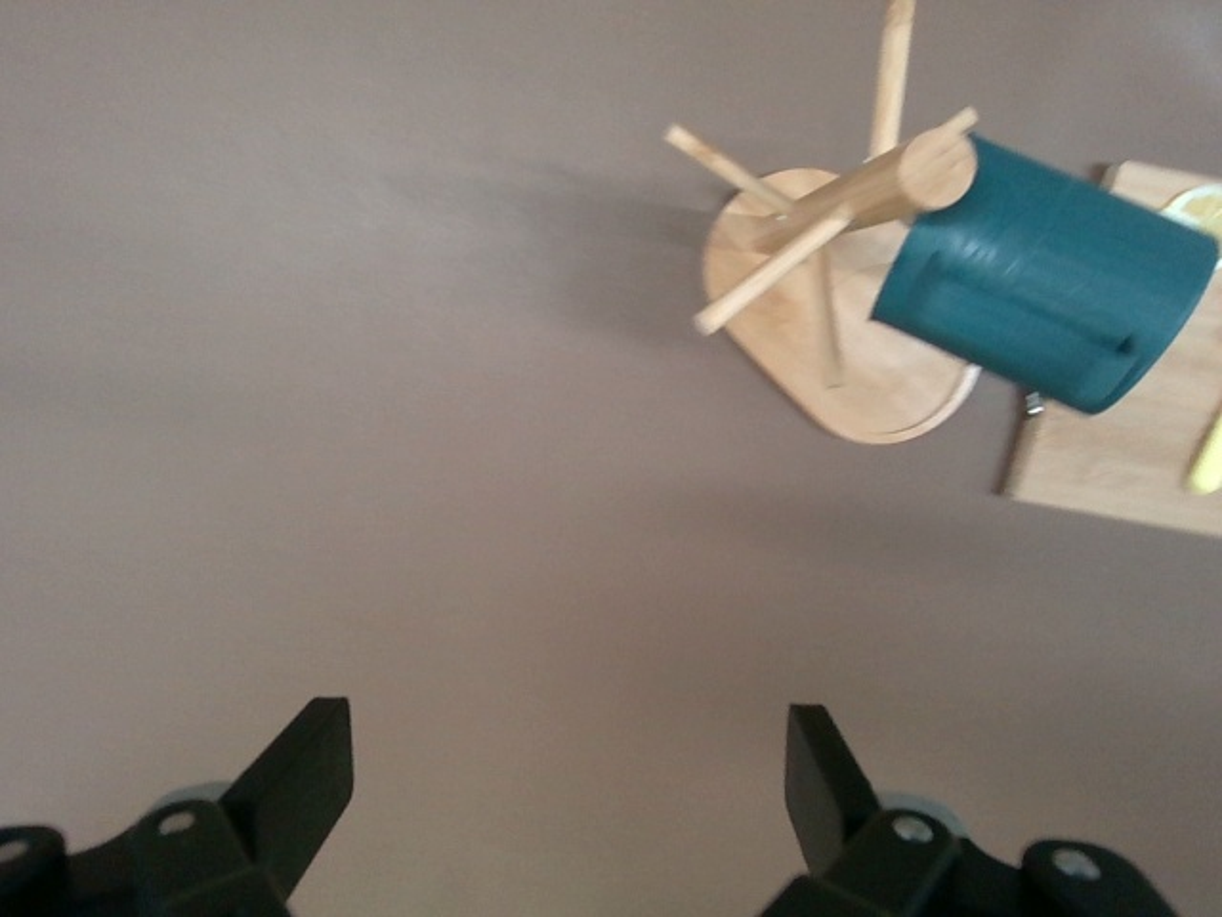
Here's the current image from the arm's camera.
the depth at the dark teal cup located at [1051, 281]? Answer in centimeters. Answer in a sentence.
The camera sees the dark teal cup located at [1051, 281] at a depth of 26.2 cm.
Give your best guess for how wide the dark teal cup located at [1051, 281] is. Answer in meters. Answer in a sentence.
For the dark teal cup located at [1051, 281], the width is 0.097 m.
